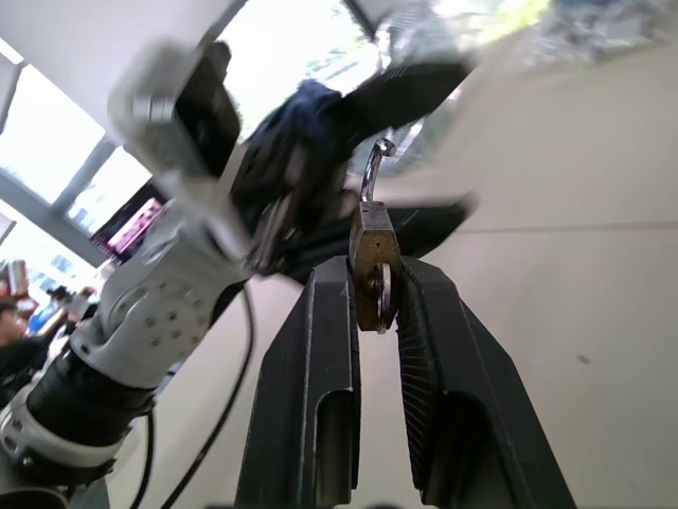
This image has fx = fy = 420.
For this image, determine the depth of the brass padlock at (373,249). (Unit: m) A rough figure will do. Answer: Roughly 0.09 metres
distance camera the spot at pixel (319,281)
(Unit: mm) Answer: Roughly 80 millimetres
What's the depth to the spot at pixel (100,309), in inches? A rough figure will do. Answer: Roughly 8 inches
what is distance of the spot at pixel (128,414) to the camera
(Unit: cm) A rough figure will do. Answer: Roughly 22 centimetres
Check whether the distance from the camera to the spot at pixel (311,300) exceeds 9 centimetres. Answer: No
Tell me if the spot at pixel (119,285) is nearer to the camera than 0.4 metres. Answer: Yes
